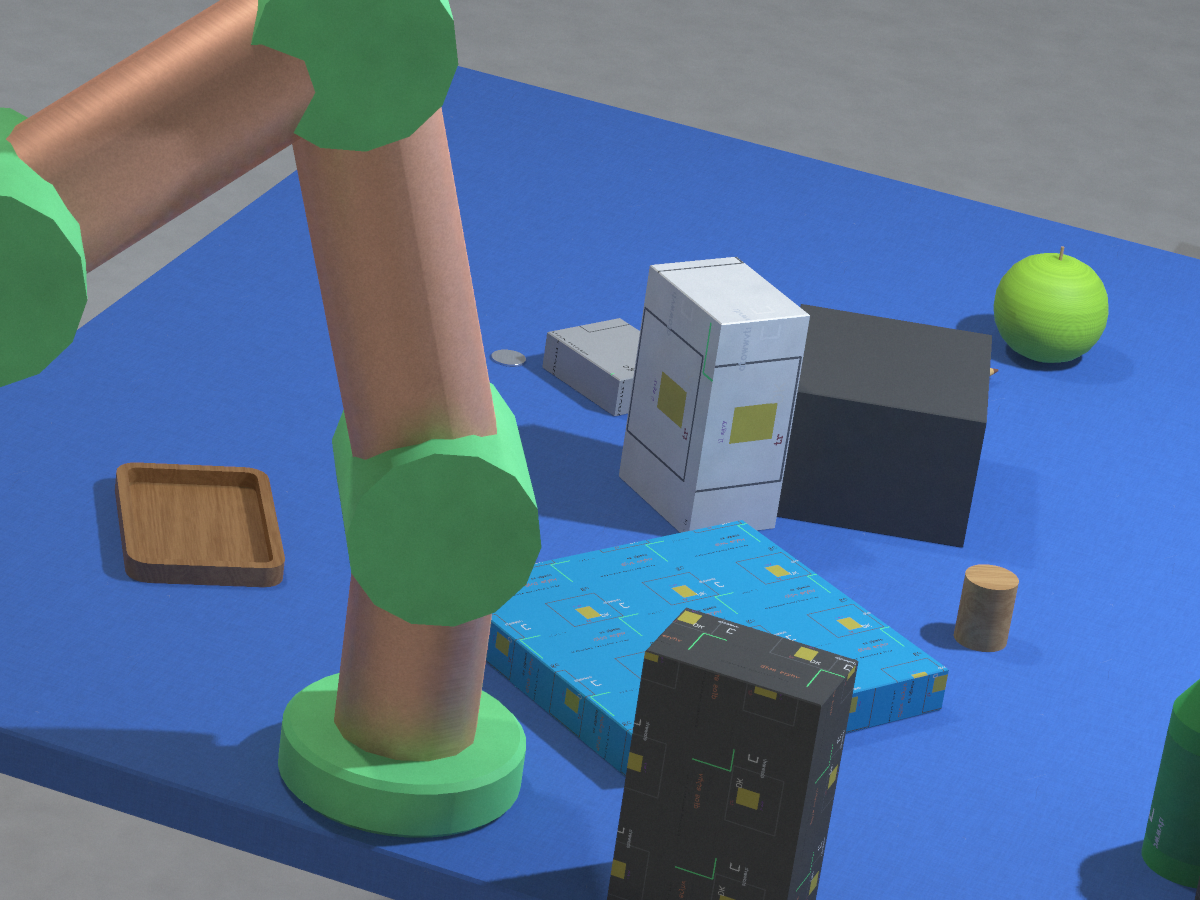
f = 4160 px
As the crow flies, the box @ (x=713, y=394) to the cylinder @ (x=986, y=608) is 0.23m.
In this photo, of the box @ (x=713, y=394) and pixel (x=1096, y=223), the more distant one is pixel (x=1096, y=223).
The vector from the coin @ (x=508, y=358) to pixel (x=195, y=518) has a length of 0.36m.
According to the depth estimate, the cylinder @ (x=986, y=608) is 2.63m from the camera.
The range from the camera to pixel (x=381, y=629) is 2.33m.
